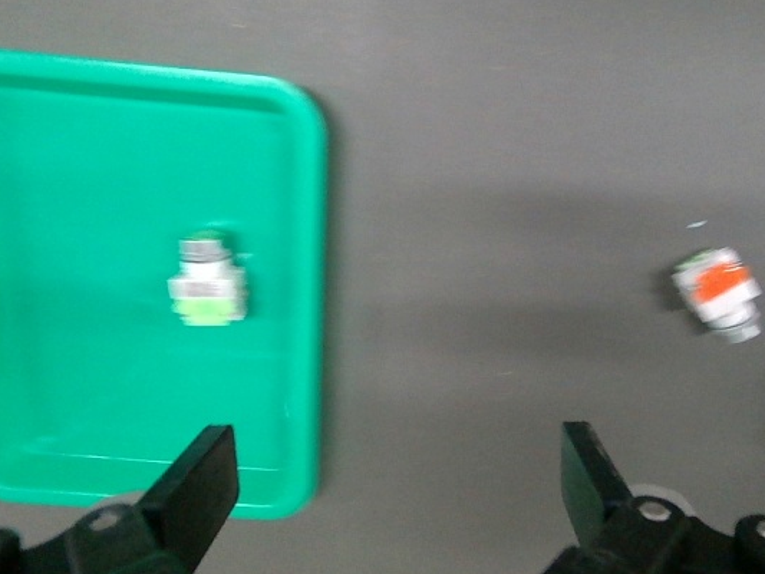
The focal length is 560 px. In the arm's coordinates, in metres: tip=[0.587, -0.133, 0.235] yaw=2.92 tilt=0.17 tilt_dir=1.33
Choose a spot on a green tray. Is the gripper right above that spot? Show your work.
Green tray: at (102, 373)
Going straight down, the gripper lands at: (422, 250)
Error right in the picture ≈ -0.248 m
Error up in the picture ≈ -0.093 m
Picture right, in the arm's axes = (cos(yaw), sin(yaw)) = (cos(2.92), sin(2.92)) = (-0.976, 0.220)
Picture up, in the arm's axes = (-sin(yaw), cos(yaw)) = (-0.220, -0.976)
Move = error right · picture right + error up · picture up = -0.248 · (-0.976, 0.220) + (-0.093) · (-0.220, -0.976) = (0.263, 0.036) m
Goal = tip + move = (0.587, -0.133) + (0.263, 0.036) = (0.850, -0.097) m
Length of the move = √(0.263² + 0.036²) = 0.265 m
Lined up (within 0.02 m)? 0.265 ≥ 0.02, so no
